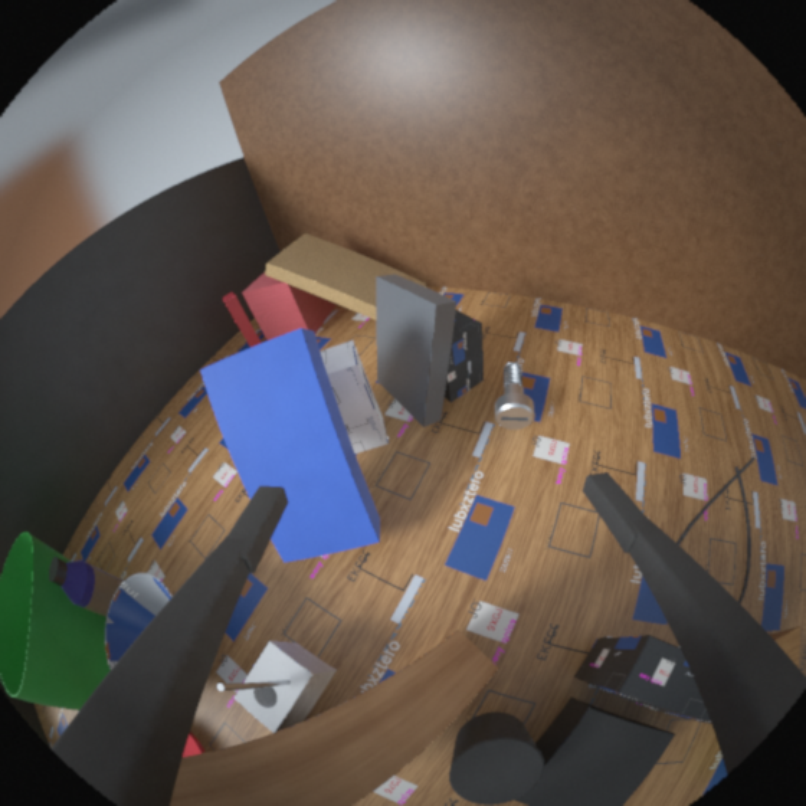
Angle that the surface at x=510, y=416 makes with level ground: 89 degrees
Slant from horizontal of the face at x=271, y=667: 0 degrees
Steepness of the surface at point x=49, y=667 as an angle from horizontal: 89 degrees
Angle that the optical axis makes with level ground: 46 degrees
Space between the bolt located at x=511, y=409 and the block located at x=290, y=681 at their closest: 26 centimeters
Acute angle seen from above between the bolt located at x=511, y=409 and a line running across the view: 78 degrees
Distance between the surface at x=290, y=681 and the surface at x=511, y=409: 28 centimeters
